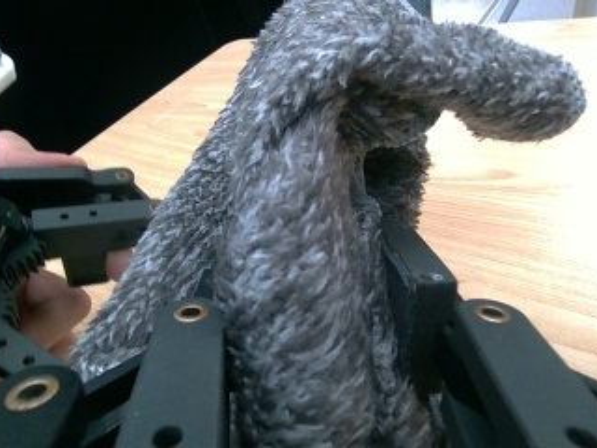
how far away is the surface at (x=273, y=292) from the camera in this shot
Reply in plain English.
It's roughly 69 mm from the lens.
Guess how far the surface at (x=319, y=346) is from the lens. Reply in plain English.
It's 69 mm away.
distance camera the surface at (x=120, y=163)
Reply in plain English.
Looks like 431 mm.
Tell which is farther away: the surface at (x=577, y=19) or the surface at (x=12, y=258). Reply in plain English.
The more distant is the surface at (x=577, y=19).
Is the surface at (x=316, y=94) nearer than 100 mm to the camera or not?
yes
